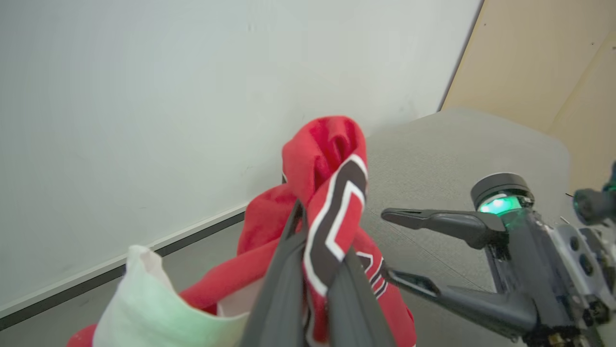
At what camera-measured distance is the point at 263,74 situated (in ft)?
2.10

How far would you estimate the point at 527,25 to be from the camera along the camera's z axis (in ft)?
3.45

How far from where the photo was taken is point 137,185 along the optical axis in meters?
0.56

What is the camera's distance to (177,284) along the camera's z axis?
0.64 meters

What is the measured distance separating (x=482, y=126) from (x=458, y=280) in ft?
2.54

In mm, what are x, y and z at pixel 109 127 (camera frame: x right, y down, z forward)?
(-408, -114, 469)

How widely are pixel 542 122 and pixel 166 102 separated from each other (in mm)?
1622

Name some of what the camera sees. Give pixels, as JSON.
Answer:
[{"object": "red cloth", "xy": [331, 159]}]

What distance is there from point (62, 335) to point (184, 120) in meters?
0.59

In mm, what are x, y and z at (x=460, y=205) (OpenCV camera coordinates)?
(322, 46, 492)

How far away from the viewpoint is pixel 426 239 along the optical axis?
1.450 ft

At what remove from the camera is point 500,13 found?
110.7 centimetres

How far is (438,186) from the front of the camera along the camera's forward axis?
0.54 meters

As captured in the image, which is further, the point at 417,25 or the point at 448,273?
the point at 417,25

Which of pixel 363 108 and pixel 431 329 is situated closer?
pixel 431 329

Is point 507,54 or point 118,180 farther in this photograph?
point 507,54

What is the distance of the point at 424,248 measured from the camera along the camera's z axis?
436 millimetres

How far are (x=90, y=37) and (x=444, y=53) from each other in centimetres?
149.7
